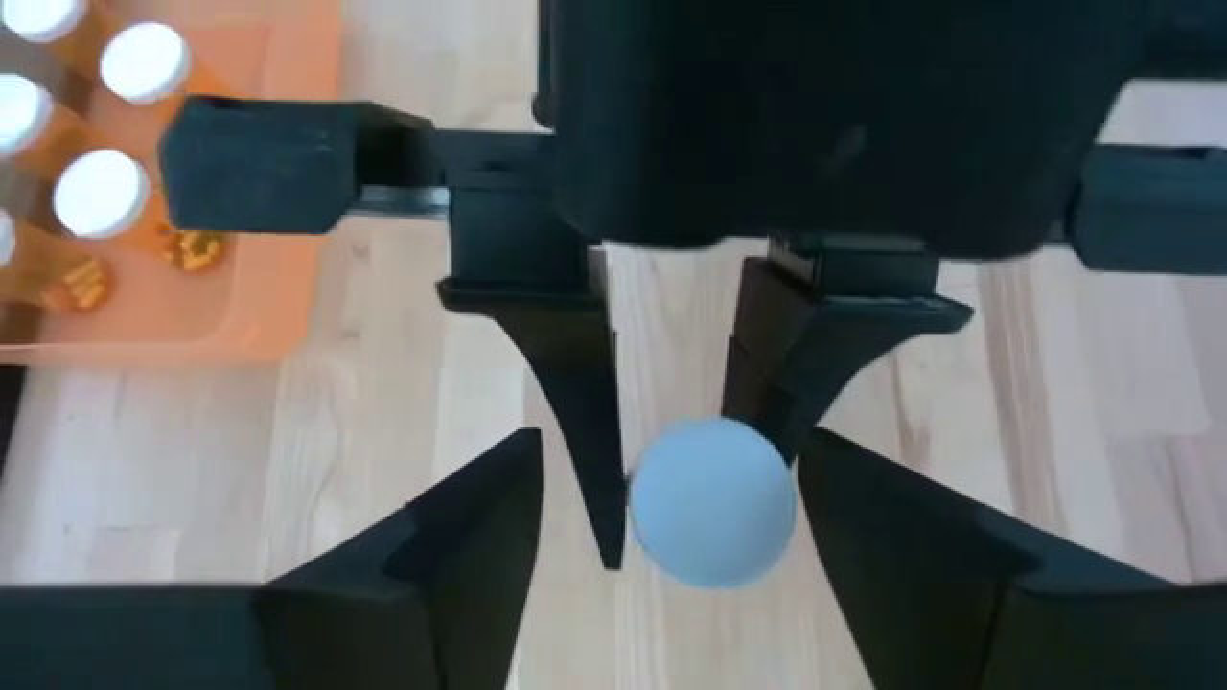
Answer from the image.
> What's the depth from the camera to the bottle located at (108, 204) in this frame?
Approximately 303 mm
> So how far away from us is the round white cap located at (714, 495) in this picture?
Approximately 97 mm
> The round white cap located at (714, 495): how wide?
Approximately 26 mm
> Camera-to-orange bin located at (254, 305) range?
Approximately 298 mm
